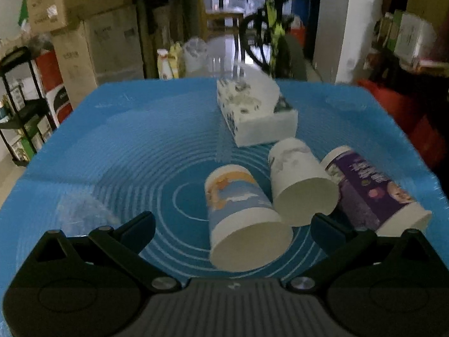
object width the white cup seen at (249, 236) - 5.6 cm.
the white cup seen at (249, 236) longest visible dimension - 9.4 cm.
range to the black shelf rack seen at (34, 107) - 79.0 cm.
